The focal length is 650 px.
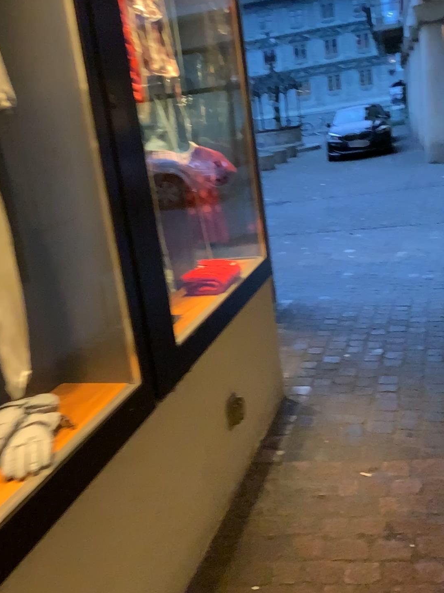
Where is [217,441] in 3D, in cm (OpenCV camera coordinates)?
(-2, 49, 222)

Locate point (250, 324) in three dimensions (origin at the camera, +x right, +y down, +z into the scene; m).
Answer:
(0.11, 0.11, 2.54)

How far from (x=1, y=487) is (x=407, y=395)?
211 cm

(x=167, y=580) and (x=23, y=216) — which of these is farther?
(x=167, y=580)

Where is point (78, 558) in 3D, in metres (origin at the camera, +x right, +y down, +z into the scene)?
(-0.30, 0.55, 1.40)

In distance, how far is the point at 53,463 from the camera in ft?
4.46

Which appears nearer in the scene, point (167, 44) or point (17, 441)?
point (17, 441)

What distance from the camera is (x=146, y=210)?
175 centimetres

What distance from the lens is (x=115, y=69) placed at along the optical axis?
1655mm

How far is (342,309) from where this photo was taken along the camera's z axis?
4323mm

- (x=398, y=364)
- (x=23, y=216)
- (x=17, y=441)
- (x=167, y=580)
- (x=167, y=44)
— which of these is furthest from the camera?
(x=398, y=364)

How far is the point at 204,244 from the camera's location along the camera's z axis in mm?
2906

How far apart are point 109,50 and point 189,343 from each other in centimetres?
87

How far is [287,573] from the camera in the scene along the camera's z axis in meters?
1.94

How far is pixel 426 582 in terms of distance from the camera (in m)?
1.84

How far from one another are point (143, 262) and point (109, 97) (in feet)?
1.46

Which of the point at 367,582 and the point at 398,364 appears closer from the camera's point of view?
the point at 367,582

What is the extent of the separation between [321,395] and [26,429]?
1.90 meters

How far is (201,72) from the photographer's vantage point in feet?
12.8

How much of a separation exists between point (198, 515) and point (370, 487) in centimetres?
64

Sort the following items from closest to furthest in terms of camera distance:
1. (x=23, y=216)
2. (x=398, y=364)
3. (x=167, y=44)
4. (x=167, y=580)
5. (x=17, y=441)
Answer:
(x=17, y=441) → (x=23, y=216) → (x=167, y=580) → (x=167, y=44) → (x=398, y=364)

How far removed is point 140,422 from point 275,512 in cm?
76

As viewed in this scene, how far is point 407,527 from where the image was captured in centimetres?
207
